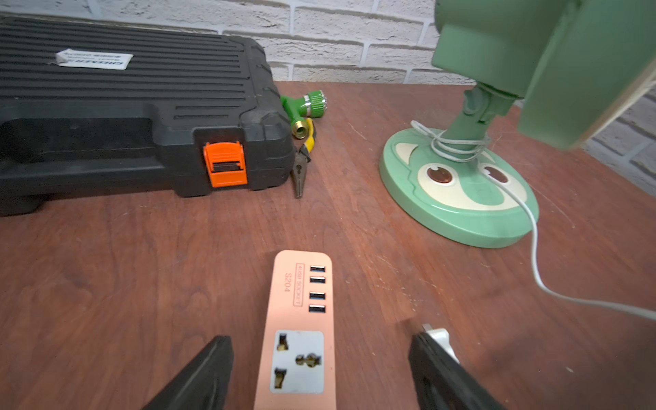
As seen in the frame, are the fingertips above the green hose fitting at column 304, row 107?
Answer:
No.
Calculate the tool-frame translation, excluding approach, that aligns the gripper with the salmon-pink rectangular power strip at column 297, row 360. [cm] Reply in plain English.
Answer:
The sideways and vertical offset from the gripper's axis to the salmon-pink rectangular power strip at column 297, row 360 is 1.7 centimeters left and 6.1 centimeters down.
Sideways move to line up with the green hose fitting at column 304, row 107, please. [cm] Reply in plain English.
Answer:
The lateral offset of the green hose fitting at column 304, row 107 from the gripper fingertips is 3.2 centimeters left.
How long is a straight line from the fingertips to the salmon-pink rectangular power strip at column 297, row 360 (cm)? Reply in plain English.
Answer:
The straight-line distance between the gripper tips and the salmon-pink rectangular power strip at column 297, row 360 is 6.9 centimeters.
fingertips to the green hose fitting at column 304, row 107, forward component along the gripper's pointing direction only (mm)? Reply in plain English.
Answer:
Looking down the gripper's axis, the fingertips are behind the green hose fitting at column 304, row 107 by 346 millimeters.
